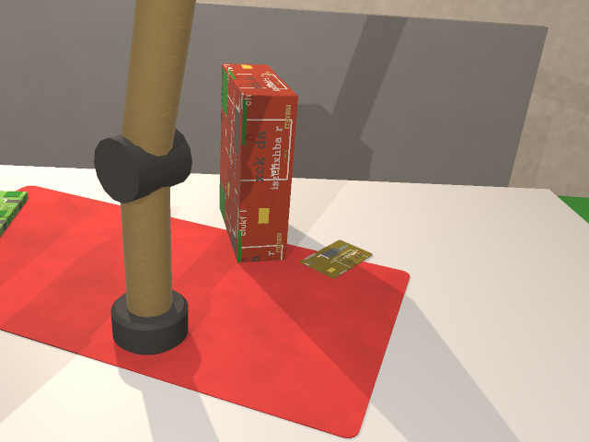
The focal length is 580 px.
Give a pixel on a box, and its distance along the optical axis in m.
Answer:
[256,160], 0.656 m

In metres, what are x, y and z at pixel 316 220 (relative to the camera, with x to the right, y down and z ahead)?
(0.031, -0.001, 0.835)

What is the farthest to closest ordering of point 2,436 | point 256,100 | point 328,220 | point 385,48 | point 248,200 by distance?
point 385,48, point 328,220, point 248,200, point 256,100, point 2,436

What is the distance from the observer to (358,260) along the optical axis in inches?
28.98

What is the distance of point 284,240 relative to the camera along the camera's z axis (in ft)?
2.34

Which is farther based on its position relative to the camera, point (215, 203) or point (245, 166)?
point (215, 203)

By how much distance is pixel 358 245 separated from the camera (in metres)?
0.78

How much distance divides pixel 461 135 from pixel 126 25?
2.143 ft

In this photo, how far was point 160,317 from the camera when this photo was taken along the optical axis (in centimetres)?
54.2

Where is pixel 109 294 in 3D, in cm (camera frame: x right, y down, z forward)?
(-20.0, 7.9, 63.0)

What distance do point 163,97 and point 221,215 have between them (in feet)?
1.28

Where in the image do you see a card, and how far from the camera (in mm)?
(336, 259), 734 mm

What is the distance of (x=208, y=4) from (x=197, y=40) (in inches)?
2.51

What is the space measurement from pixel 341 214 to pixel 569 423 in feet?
1.42

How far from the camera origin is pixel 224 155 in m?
0.78

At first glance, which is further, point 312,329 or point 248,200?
point 248,200

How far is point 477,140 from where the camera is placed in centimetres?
114.8

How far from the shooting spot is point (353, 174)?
1.16m

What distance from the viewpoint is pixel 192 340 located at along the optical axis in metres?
0.57
